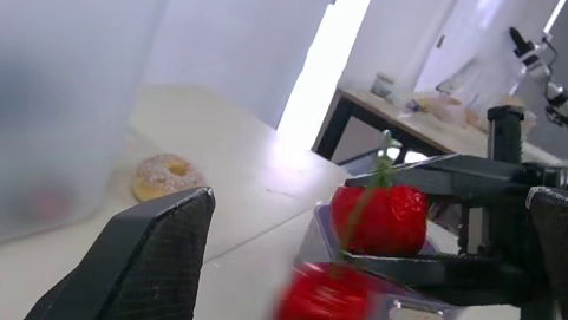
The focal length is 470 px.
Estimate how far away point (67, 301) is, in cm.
5.8
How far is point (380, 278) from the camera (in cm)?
13.2
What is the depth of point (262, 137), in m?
0.80
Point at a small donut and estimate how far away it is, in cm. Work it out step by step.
Pixel: (162, 174)
Endpoints: (131, 183), (194, 166)
Span in the image = sqrt((194 - 131)^2 + (183 - 166)^2) = 65 px
Real span: about 7.0 cm
Depth = focal length * real span / span in the image = 470 * 7.0 / 65 = 50.6 cm
